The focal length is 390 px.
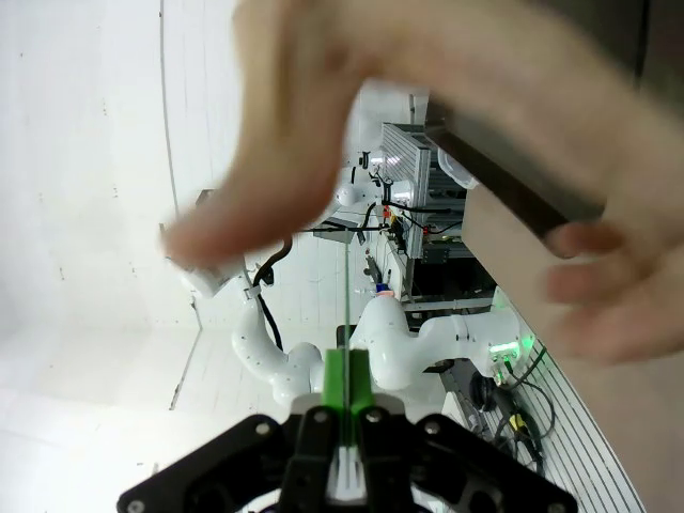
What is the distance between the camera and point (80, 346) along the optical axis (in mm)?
3339

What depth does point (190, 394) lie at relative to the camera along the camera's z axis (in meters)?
3.004

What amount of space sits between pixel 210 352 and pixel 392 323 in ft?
9.986

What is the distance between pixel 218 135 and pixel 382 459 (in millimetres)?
3222

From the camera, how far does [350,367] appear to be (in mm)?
129

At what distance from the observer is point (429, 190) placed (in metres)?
1.904

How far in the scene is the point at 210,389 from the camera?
3.087 metres

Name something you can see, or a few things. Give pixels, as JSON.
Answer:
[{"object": "PCB", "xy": [348, 295]}]

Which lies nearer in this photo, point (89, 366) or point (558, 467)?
point (558, 467)

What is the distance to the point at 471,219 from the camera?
0.893 metres

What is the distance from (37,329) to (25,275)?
2.218ft

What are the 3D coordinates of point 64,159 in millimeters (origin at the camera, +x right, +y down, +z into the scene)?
(-2589, -1019, 2798)

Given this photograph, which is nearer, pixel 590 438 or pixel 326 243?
pixel 590 438

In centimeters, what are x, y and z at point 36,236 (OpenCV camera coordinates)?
(-321.5, -33.8, 310.1)

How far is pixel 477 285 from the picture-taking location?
2.382m

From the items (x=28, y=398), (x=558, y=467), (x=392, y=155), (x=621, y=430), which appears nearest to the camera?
(x=621, y=430)

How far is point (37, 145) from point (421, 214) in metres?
3.533

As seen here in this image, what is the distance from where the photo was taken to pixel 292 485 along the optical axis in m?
0.077
